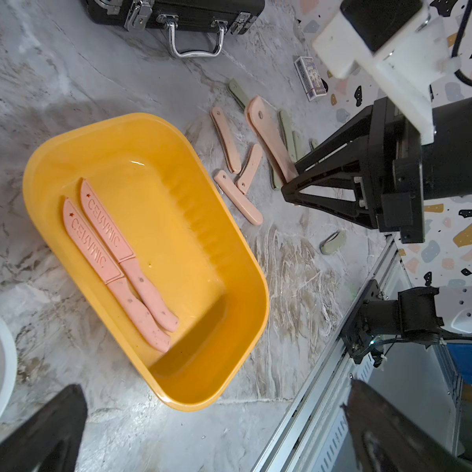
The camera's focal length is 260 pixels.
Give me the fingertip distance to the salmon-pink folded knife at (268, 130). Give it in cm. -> 20.0 cm.
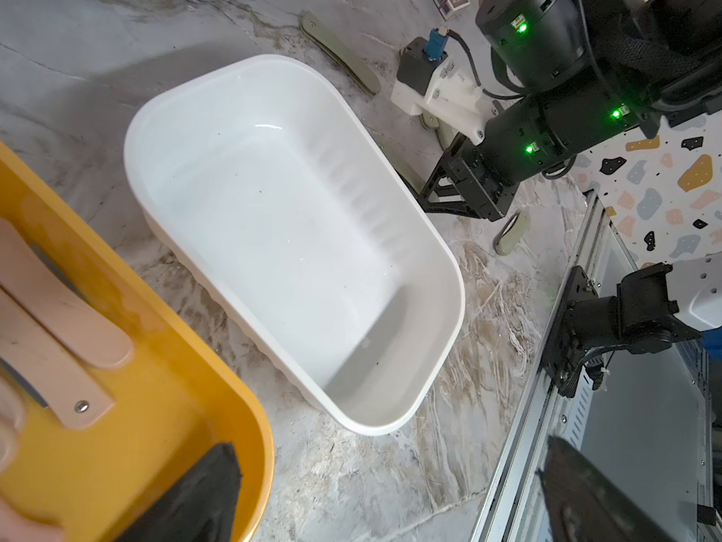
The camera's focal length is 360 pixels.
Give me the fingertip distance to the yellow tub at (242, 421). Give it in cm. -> 13.6 cm.
